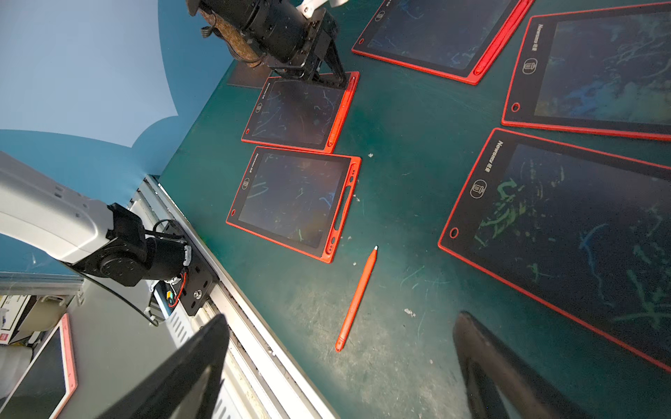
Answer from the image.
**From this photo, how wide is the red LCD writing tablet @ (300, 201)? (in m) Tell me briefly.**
Roughly 0.146 metres.

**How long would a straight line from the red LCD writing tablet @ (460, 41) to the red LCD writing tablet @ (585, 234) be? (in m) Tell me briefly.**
Just about 0.271 metres.

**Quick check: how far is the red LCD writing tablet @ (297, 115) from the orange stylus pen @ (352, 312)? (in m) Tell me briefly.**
Approximately 0.322 metres.

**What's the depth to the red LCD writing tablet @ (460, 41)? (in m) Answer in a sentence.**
I'd say 0.333 metres.

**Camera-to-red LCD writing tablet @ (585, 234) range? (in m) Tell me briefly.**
Roughly 0.211 metres.

